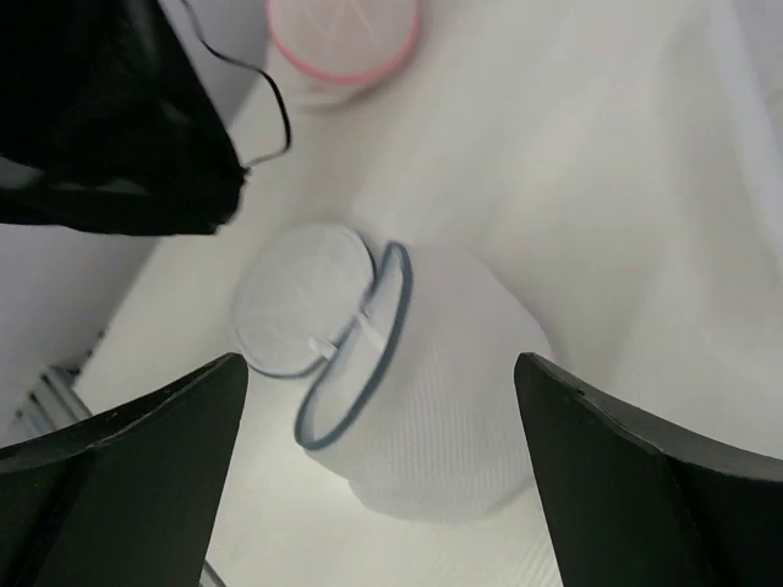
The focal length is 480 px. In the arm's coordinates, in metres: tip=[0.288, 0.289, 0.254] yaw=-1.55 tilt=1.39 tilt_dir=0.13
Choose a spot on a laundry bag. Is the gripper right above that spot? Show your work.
Laundry bag: at (409, 415)
Where the gripper would land: (540, 465)
Error right in the image ~ -0.047 m
Error up in the image ~ 0.016 m
Image right, in the arm's axes = (cos(yaw), sin(yaw)) = (cos(-1.55), sin(-1.55)) = (0.021, -1.000)
Image up, in the arm's axes = (-sin(yaw), cos(yaw)) = (1.000, 0.021)
Move = error right * image right + error up * image up = -0.047 * (0.021, -1.000) + 0.016 * (1.000, 0.021) = (0.015, 0.047) m
Target = tip + move = (0.288, 0.289) + (0.015, 0.047) = (0.303, 0.336) m
Distance to move = sqrt(0.015**2 + 0.047**2) = 0.049 m
Lined up (within 0.02 m)? 0.049 >= 0.02, so no
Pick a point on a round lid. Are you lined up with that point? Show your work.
Round lid: at (300, 296)
Where the gripper would land: (540, 465)
Error right in the image ~ -0.211 m
Error up in the image ~ 0.175 m
Image right, in the arm's axes = (cos(yaw), sin(yaw)) = (cos(-1.55), sin(-1.55)) = (0.021, -1.000)
Image up, in the arm's axes = (-sin(yaw), cos(yaw)) = (1.000, 0.021)
Move = error right * image right + error up * image up = -0.211 * (0.021, -1.000) + 0.175 * (1.000, 0.021) = (0.171, 0.215) m
Target = tip + move = (0.288, 0.289) + (0.171, 0.215) = (0.459, 0.504) m
Distance to move = sqrt(0.171**2 + 0.215**2) = 0.275 m
Lined up (within 0.02 m)? 0.275 >= 0.02, so no
